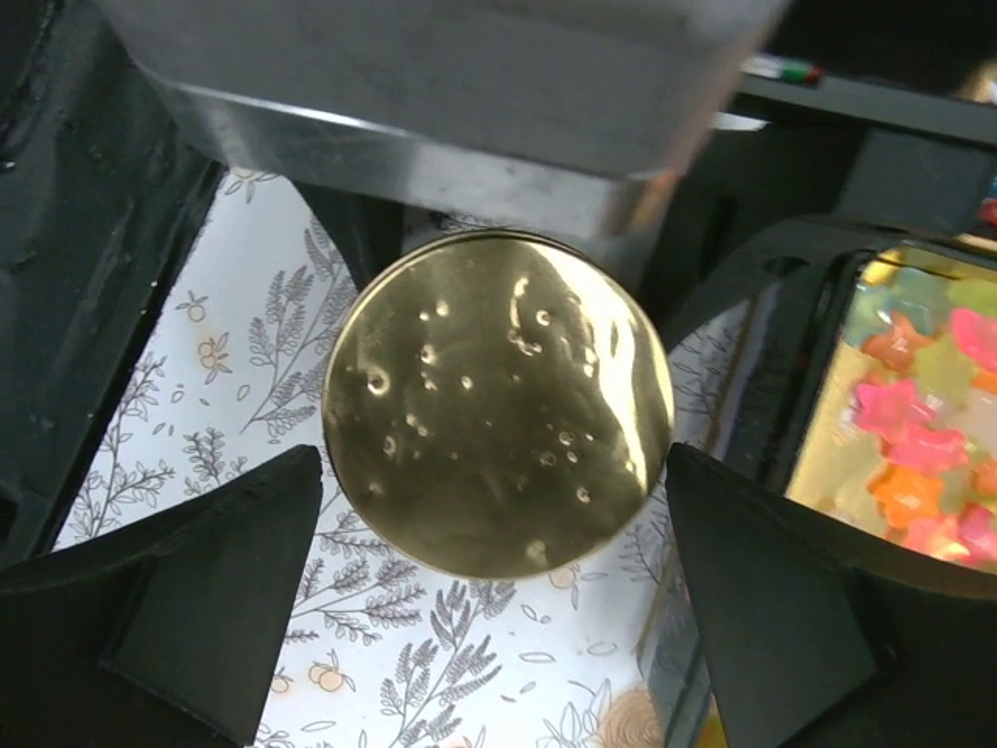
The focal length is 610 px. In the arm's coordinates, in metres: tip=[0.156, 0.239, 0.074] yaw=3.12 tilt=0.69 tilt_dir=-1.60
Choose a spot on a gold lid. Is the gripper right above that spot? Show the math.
Gold lid: at (496, 398)
Where the gripper would land: (493, 459)
Error right in the picture ~ 0.001 m
Error up in the picture ~ 0.017 m
Picture right, in the arm's axes = (cos(yaw), sin(yaw)) = (cos(3.12), sin(3.12)) = (-1.000, 0.022)
Picture up, in the arm's axes = (-sin(yaw), cos(yaw)) = (-0.022, -1.000)
Move = error right * picture right + error up * picture up = 0.001 * (-1.000, 0.022) + 0.017 * (-0.022, -1.000) = (-0.001, -0.017) m
Goal = tip + move = (0.156, 0.239) + (-0.001, -0.017) = (0.155, 0.222) m
Length of the move = sqrt((-0.001)**2 + (-0.017)**2) = 0.017 m
Lined up (within 0.02 m)? 0.017 < 0.02, so yes
